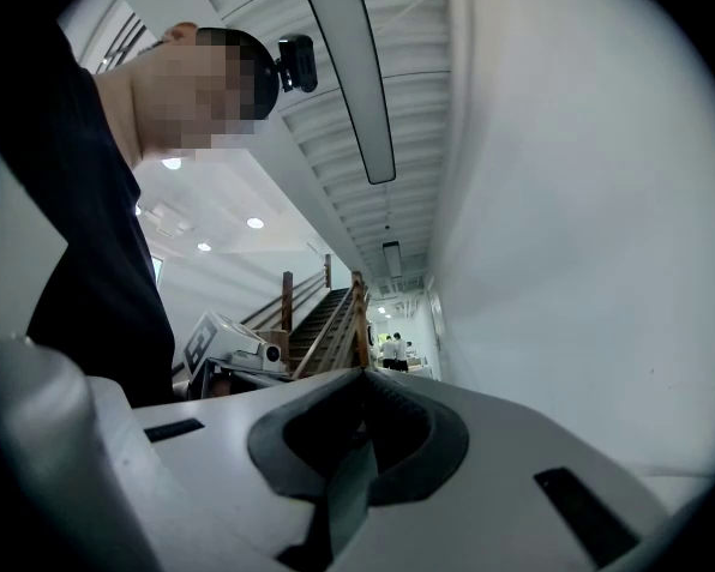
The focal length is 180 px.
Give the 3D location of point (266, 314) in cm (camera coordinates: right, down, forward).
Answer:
(-144.0, 45.9, 271.7)

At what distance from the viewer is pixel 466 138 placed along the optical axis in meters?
0.809

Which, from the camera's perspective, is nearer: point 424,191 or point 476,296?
point 476,296

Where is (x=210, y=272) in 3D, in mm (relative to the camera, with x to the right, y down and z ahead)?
(-1714, -146, 1800)

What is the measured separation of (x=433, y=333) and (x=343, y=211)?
2.927 metres

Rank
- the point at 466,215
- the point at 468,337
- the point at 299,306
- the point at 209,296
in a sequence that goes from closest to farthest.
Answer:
the point at 466,215
the point at 468,337
the point at 209,296
the point at 299,306

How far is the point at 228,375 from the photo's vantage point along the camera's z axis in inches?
5.35

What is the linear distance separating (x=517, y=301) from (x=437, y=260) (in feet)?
5.804

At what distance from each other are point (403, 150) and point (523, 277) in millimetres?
1269

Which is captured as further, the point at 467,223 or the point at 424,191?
the point at 424,191

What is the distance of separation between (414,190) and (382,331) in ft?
14.109

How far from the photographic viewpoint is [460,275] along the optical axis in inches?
61.31

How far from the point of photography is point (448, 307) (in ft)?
7.142

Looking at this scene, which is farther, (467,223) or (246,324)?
(246,324)

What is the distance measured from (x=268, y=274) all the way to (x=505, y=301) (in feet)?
10.232

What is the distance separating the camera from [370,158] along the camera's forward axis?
0.968 m

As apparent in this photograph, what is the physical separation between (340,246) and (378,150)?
4.690ft

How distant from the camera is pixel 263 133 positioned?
0.858 m

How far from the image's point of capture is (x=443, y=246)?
1955 mm

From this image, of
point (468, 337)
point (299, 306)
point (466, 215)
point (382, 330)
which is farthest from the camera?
point (382, 330)

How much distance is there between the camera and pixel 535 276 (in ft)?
1.845

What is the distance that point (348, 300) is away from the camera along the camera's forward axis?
2.460 m

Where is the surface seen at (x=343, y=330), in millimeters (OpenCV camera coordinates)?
(-157, 499, 2004)
